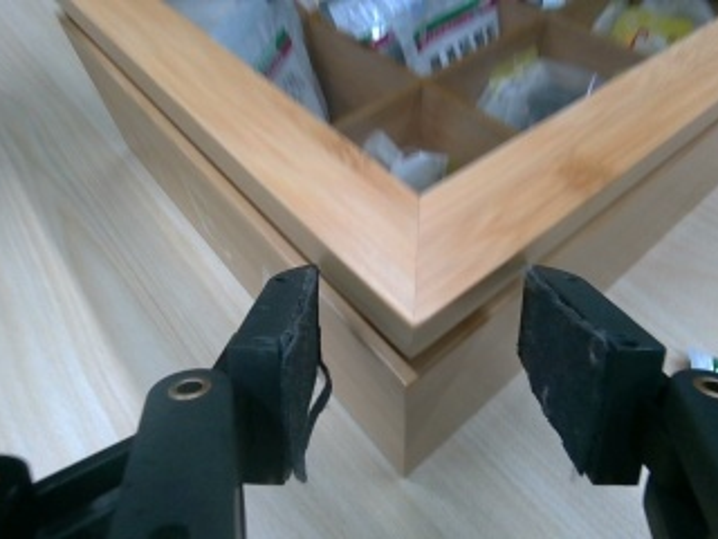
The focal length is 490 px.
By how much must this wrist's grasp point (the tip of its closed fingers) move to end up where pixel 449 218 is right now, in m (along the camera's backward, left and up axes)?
(0.024, -0.003, 0.016)

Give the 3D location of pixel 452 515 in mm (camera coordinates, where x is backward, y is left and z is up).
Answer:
(-153, -30, -78)

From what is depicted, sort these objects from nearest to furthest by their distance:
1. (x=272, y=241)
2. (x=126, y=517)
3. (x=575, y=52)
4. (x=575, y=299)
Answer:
1. (x=126, y=517)
2. (x=575, y=299)
3. (x=272, y=241)
4. (x=575, y=52)

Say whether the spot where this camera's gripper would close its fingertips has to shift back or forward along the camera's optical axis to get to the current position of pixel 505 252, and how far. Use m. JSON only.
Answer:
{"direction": "back", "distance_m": 0.029}

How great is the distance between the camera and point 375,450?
0.167m

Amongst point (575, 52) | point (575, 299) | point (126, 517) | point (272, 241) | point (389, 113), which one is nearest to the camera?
point (126, 517)

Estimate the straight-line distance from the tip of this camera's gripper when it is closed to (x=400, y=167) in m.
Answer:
0.058

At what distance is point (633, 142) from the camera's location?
101 millimetres

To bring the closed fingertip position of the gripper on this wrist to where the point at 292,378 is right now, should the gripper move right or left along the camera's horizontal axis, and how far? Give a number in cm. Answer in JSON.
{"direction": "left", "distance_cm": 2.3}

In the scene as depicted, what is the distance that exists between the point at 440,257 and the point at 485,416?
10.8cm

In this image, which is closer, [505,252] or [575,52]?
[505,252]

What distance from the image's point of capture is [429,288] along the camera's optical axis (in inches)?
3.12

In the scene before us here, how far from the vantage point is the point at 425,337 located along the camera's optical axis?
80 millimetres

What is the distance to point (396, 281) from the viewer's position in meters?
0.080

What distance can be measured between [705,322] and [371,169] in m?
0.169

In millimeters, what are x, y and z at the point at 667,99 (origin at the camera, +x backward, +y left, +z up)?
(-117, -76, 42)

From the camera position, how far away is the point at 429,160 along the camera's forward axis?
157 mm

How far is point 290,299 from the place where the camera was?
0.080 metres

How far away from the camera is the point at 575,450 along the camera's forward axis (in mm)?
74

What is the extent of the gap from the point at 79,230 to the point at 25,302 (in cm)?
4.2

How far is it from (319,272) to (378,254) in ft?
0.050

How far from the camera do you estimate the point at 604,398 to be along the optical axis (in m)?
0.067

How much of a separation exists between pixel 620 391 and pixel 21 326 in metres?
0.227

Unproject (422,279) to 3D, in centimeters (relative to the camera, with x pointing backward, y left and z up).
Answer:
(-8.0, -1.1, -0.2)

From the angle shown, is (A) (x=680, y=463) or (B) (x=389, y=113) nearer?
(A) (x=680, y=463)

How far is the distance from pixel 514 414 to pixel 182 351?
129mm

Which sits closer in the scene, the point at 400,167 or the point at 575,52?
the point at 400,167
